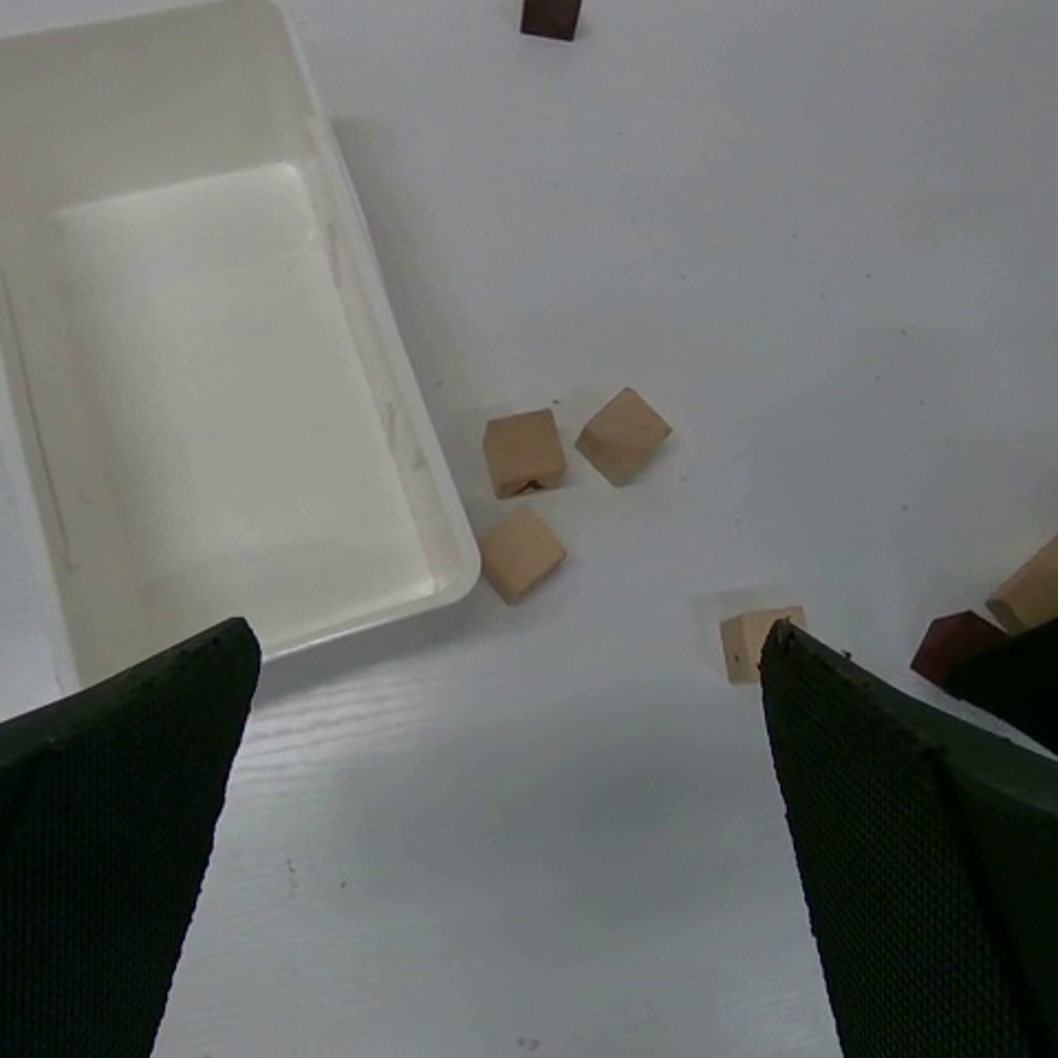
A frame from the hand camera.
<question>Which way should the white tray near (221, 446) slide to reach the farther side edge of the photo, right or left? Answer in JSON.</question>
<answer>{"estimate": "right"}</answer>
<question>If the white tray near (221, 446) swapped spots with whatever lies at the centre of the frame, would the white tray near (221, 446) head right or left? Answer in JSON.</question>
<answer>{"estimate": "right"}</answer>
